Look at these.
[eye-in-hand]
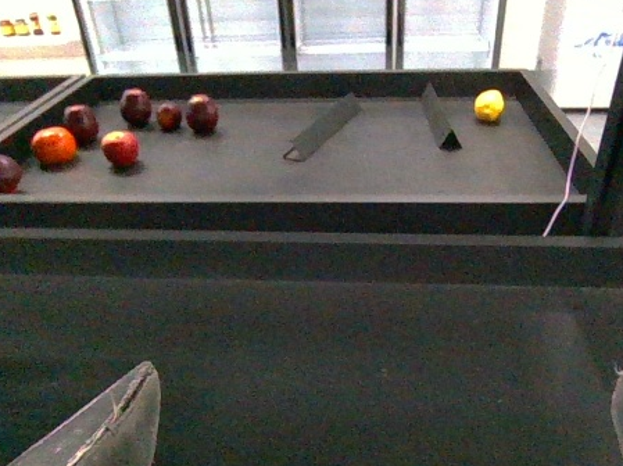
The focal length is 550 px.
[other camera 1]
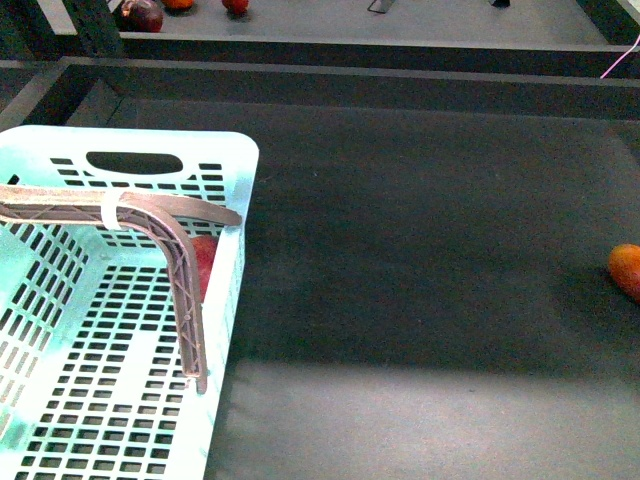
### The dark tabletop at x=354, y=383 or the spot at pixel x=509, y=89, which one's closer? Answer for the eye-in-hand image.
the dark tabletop at x=354, y=383

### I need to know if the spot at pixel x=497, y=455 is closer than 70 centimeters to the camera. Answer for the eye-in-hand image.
yes

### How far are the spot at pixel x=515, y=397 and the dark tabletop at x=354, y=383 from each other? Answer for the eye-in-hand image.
about 18.3 centimeters

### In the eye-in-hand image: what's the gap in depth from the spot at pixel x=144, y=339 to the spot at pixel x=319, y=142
about 54.2 centimeters

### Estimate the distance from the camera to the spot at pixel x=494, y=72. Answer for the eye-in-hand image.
about 146.5 centimeters

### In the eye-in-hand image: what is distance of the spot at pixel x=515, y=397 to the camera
about 60.2 centimeters

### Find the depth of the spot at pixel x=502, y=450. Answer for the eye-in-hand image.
about 54.0 centimeters

